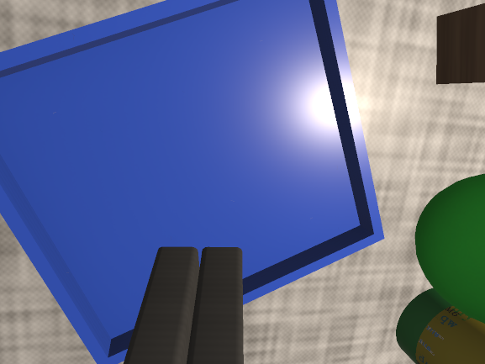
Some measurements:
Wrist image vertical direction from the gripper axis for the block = up
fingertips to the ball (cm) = 10.4
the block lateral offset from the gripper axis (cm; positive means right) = +10.5
